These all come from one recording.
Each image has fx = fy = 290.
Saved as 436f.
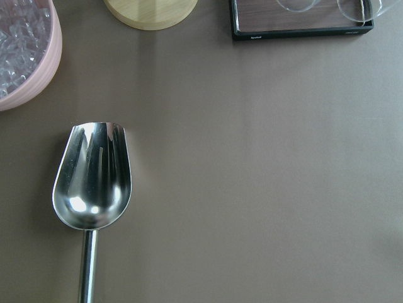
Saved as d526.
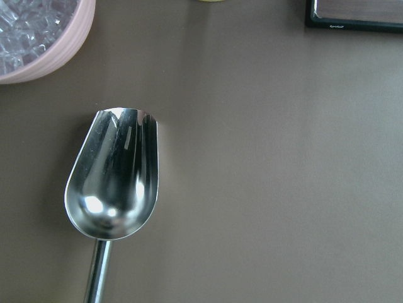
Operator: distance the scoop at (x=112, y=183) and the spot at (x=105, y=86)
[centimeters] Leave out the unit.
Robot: 12
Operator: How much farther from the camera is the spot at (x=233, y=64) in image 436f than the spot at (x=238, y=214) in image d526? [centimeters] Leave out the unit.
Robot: 9
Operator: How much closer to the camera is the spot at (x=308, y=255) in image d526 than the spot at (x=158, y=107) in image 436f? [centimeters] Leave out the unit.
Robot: 8
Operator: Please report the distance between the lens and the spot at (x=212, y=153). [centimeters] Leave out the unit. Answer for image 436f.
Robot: 42
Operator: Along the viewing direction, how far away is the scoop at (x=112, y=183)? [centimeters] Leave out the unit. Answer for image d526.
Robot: 33
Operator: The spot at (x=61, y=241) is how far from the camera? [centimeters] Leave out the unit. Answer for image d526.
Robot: 35
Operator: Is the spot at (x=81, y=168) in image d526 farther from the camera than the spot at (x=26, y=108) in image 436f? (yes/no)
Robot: no
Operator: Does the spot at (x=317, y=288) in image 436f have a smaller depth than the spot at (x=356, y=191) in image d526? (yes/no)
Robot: no
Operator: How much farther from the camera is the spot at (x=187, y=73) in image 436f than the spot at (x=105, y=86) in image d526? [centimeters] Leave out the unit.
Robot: 8
